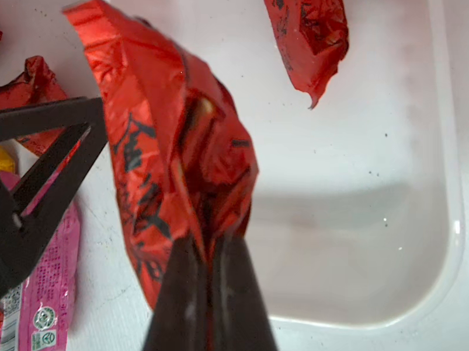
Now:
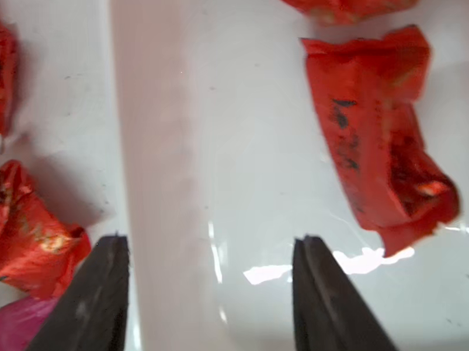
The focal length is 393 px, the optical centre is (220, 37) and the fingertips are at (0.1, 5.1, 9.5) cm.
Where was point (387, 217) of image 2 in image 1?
[306, 66]
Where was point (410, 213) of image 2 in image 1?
[315, 52]
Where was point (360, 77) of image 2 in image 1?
out of view
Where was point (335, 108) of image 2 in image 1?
out of view
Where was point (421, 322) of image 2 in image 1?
[347, 173]
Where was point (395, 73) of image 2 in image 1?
out of view
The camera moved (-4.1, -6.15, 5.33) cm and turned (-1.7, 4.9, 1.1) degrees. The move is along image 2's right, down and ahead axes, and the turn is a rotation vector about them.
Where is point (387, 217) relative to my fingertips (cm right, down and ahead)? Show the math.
Match in image 1: (306, 66)
Lens distortion: small
Without the rotation = (306, 66) rotated by (1.7, -4.9, -1.1) degrees = (272, 53)
Disparity in y = 53 - 217 = -164 px
Pixels from centre = 53 - 37 = 16 px
Depth = (focal length × move down - pixels from centre × move ahead) / disparity = (393 × (-6.15) - 16 × 5.33) / (-164) = (-2416.95 - 85.28) / (-164) = -2502.23 / (-164) = 15.3 cm
Right of the camera ≈ 6.5 cm
Down from the camera ≈ 6.6 cm
Offset = (right, down, depth) - fingertips = (6.5, 6.6, 15.3) - (0.1, 5.1, 9.5) = (6.4, 1.5, 5.8) cm
Between the fingers? no
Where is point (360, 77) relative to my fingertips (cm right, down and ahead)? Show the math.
Match in image 1: out of view, so can't triangulate
Depth ≈ 17.0 cm
Right of the camera = (x - centre x) × depth / focal length = (360 - 220) × 17.0 / 393 = 6.1 cm
Down from the camera = (y - centre y) × depth / focal length = (77 - 37) × 17.0 / 393 = 1.7 cm
Offset = (right, down, depth) - fingertips = (6.1, 1.7, 17.0) - (0.1, 5.1, 9.5) = (6.0, -3.4, 7.5) cm
Between the fingers? no
